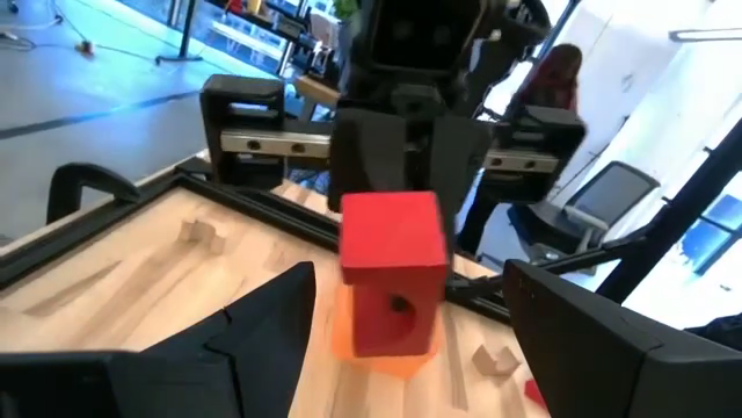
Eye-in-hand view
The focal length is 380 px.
I need to point straight at the red block at pixel (392, 239). How much left/right, how much up/down (cm)?
Answer:
Left: 0.5 cm, then up: 1.0 cm.
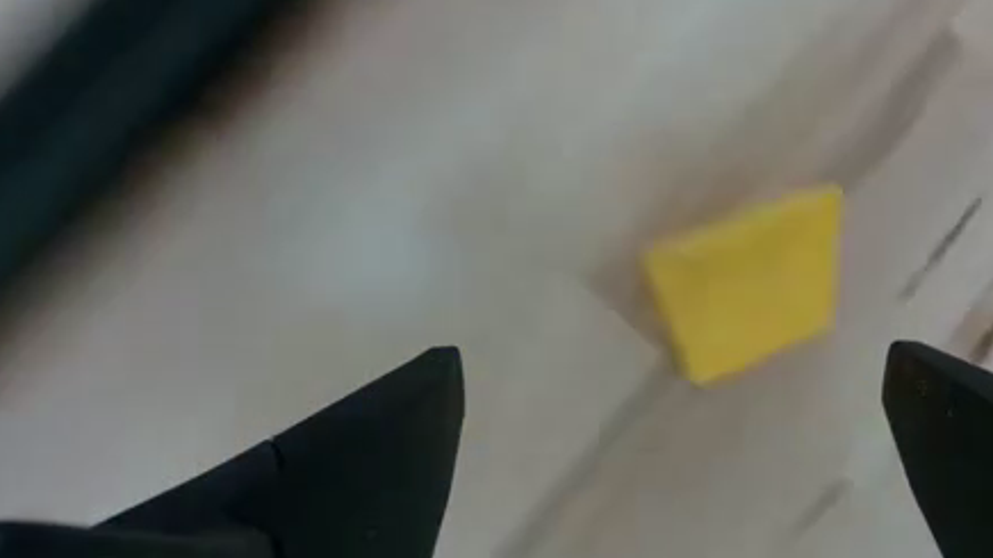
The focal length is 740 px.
I need to point straight at the yellow block at pixel (743, 274). How much left/right, how much up/down (cm)?
Answer:
Right: 1.4 cm, then up: 0.7 cm.
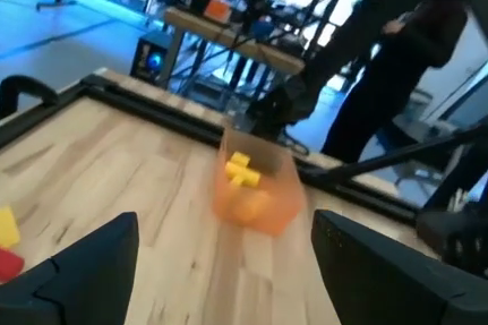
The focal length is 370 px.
I need to point straight at the yellow block at pixel (0, 230). How much left/right, how much up/down (cm)?
Answer:
Left: 20.6 cm, then down: 13.5 cm.
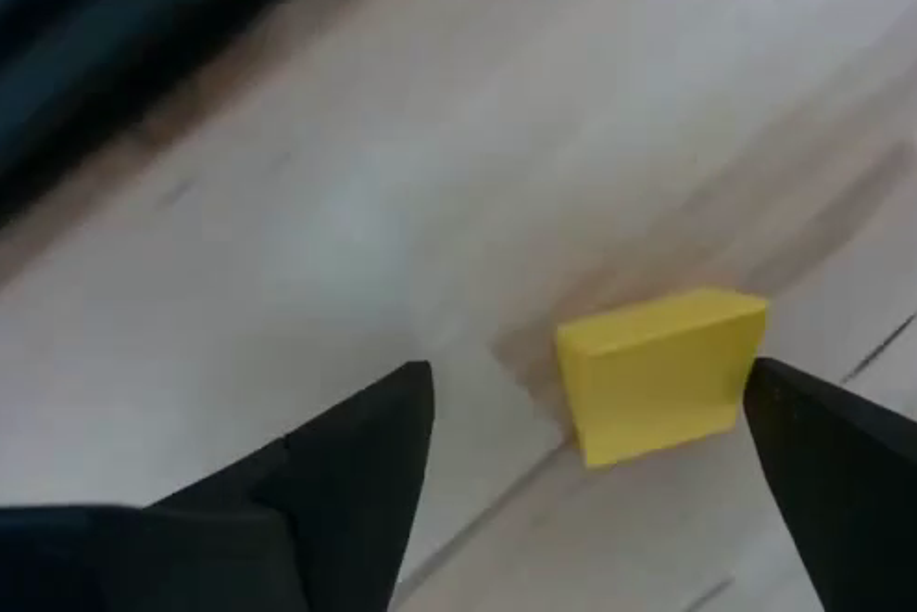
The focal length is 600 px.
I need to point straight at the yellow block at pixel (658, 358). How much left/right, how much up/down (cm)?
Answer:
Right: 1.0 cm, then up: 1.2 cm.
